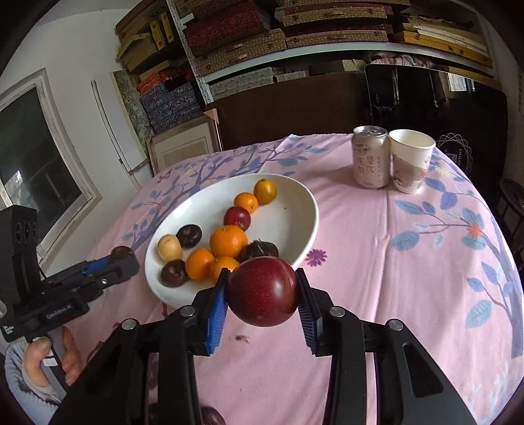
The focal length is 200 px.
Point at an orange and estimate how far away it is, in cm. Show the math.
Pixel: (228, 239)
Opposite edges: (214, 254), (240, 228)
Size in pixels = √((240 − 214)² + (254 − 228)²) = 37 px
Physical size ≈ 4.4 cm
Distance = focal length × physical size ÷ size in pixels = 200 × 4.4 ÷ 37 = 23.8 cm
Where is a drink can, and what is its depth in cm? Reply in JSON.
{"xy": [372, 148], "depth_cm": 24.5}
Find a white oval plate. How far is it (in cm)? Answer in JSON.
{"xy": [288, 222], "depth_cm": 28.1}
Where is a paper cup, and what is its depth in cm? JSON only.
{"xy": [412, 148], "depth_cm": 19.8}
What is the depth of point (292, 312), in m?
0.10
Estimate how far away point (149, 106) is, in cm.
121.0
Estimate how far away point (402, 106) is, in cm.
65.8
